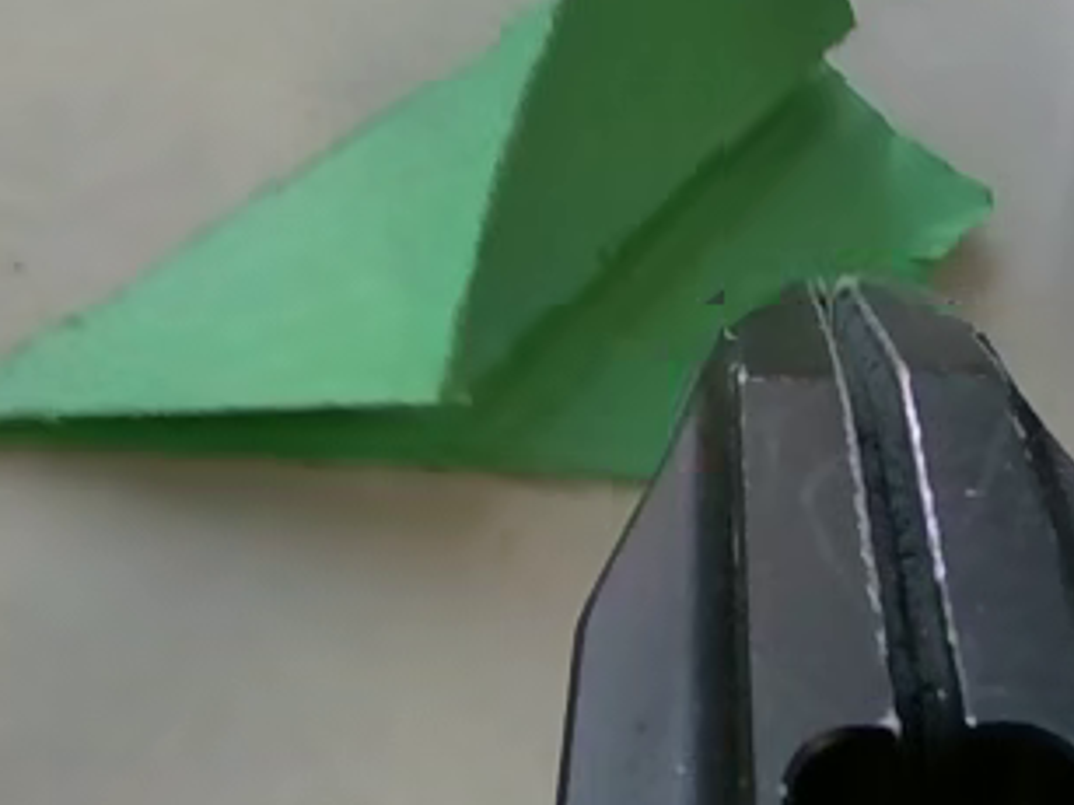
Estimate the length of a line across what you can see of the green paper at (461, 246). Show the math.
True size ≈ 5.3 cm
Endpoints: (378, 124), (617, 474)
Size in the image = √((617 − 378)² + (474 − 124)²) = 424 px
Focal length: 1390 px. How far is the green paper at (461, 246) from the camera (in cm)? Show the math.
Depth = focal length × true size ÷ size in the image = 1390 × 5.3 ÷ 424 = 17.4 cm
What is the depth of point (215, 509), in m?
0.143
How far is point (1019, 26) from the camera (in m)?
0.272
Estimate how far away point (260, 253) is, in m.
0.158
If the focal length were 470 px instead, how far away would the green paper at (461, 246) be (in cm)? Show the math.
Depth = focal length × true size ÷ size in the image = 470 × 5.3 ÷ 424 = 5.9 cm
